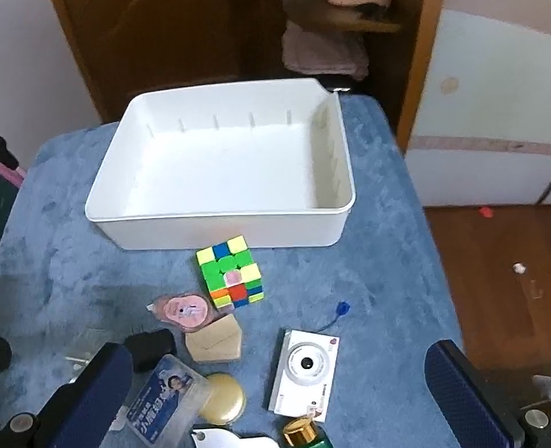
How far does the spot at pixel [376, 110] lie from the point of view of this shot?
Approximately 22.3 in.
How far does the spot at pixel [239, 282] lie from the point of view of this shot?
Approximately 13.6 in.
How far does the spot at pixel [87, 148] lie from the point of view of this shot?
Approximately 22.3 in.
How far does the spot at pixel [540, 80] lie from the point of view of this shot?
Approximately 29.4 in.
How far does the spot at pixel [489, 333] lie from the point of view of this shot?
Approximately 37.7 in.
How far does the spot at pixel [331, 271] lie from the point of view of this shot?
Approximately 15.8 in.
